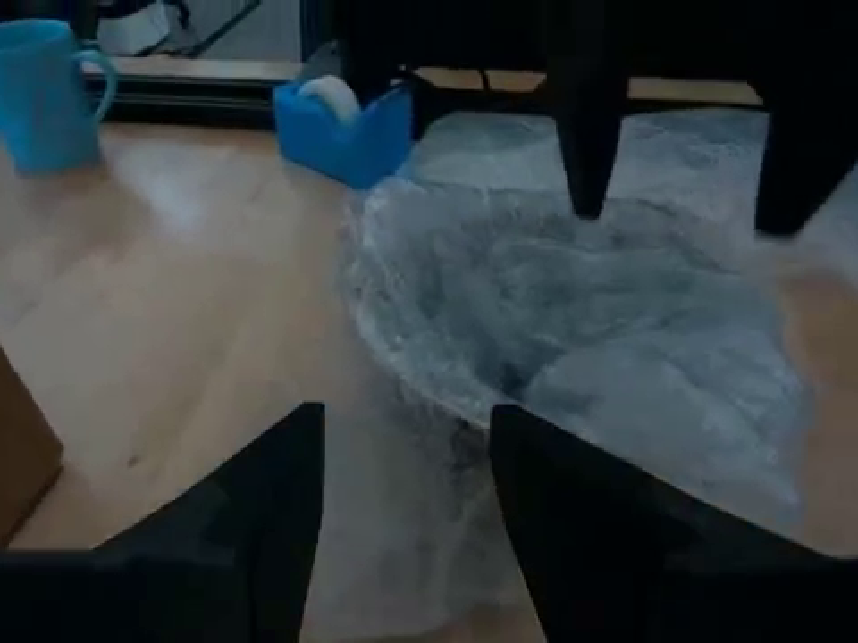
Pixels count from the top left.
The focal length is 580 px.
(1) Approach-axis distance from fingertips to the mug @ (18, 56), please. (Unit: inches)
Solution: Approx. 13.9 inches.
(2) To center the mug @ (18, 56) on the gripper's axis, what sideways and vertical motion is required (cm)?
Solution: Move the gripper 25.0 centimetres to the left and 9.8 centimetres up.
